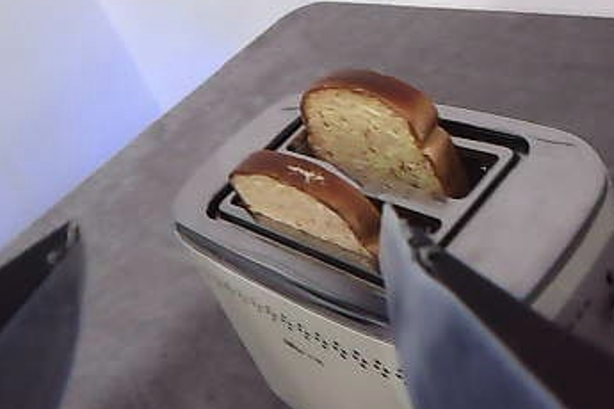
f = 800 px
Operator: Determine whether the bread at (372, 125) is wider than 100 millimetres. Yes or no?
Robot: No
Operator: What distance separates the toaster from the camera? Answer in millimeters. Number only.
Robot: 379
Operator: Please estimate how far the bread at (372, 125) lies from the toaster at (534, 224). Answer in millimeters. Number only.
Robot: 116
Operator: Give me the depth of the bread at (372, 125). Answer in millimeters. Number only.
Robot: 468
